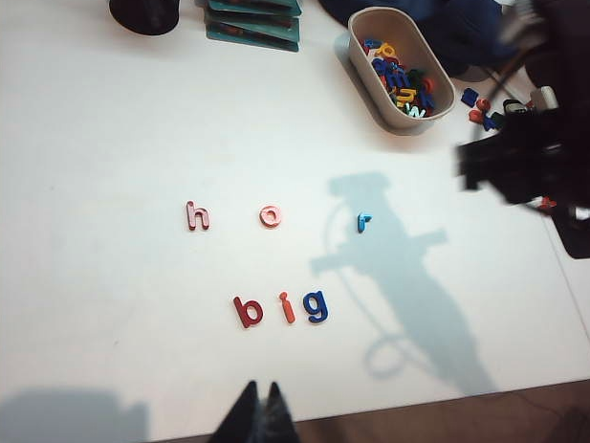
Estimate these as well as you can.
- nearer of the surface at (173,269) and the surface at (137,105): The surface at (173,269).
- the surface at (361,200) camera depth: 547 mm.
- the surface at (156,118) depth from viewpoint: 507 mm.
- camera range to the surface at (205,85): 550 mm.
